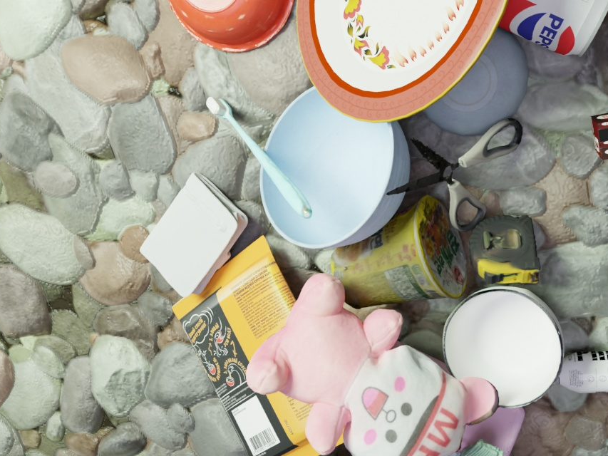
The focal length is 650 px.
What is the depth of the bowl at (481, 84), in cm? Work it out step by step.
Endpoints: (517, 40), (439, 127)
True span ≈ 10.4 cm
Apparent span = √((517 - 439)² + (127 - 40)²) = 117 px
Distance = focal length · true span / apparent span = 650 · 10.4 / 117 = 57.8 cm
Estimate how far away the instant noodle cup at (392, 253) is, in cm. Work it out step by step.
Endpoints: (330, 258), (466, 258)
True span ≈ 13.1 cm
Apparent span = 466 - 330 = 136 px
Distance = focal length · true span / apparent span = 650 · 13.1 / 136 = 62.6 cm
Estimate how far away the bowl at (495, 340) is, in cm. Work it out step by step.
Endpoints: (506, 286), (506, 408)
True span ≈ 11.9 cm
Apparent span = 408 - 286 = 122 px
Distance = focal length · true span / apparent span = 650 · 11.9 / 122 = 63.4 cm
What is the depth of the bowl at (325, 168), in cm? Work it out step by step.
Endpoints: (313, 86), (313, 249)
True span ≈ 14.9 cm
Apparent span = 249 - 86 = 163 px
Distance = focal length · true span / apparent span = 650 · 14.9 / 163 = 59.4 cm
